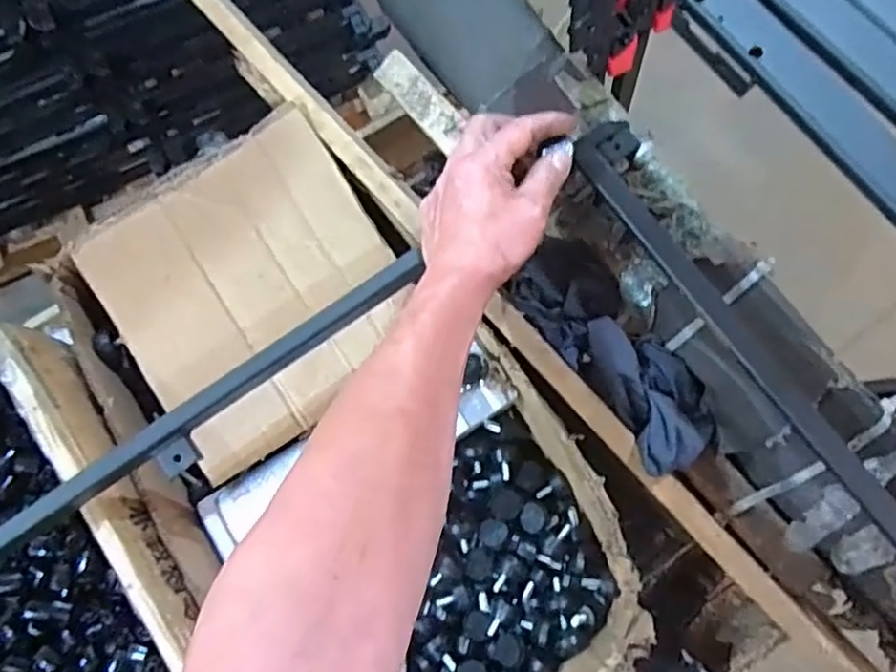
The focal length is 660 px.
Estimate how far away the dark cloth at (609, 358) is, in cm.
55.6
